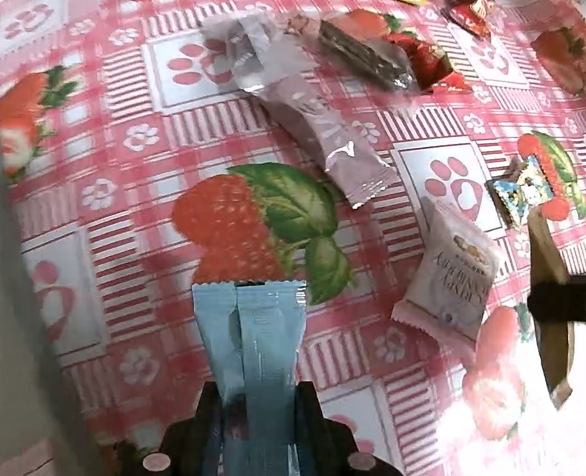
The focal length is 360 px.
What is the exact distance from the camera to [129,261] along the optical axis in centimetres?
18.2

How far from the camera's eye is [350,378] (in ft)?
0.62

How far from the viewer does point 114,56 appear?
8.50 inches

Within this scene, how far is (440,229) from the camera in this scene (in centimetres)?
21.9

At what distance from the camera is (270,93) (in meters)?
0.22

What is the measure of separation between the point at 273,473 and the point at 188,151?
0.577ft

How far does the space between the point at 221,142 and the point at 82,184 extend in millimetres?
87

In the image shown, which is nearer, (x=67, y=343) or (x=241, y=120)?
(x=67, y=343)

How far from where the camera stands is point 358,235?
211 mm

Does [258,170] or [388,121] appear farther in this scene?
[388,121]

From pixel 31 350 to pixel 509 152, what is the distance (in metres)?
0.37

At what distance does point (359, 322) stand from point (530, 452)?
0.19 m

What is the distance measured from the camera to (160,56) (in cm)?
22.1

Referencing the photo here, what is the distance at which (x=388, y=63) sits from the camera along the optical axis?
235 mm

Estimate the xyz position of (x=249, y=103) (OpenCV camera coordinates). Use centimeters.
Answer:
(-2.6, -8.7, 22.2)

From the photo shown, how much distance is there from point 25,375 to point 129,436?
0.07m

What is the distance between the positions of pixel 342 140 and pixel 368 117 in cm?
3.0

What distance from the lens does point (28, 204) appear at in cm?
17.9

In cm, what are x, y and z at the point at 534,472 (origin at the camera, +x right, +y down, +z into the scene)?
(20.2, 17.1, 19.6)

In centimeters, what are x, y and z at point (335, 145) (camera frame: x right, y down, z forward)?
(2.8, -5.9, 22.4)

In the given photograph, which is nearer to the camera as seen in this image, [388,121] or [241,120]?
[241,120]
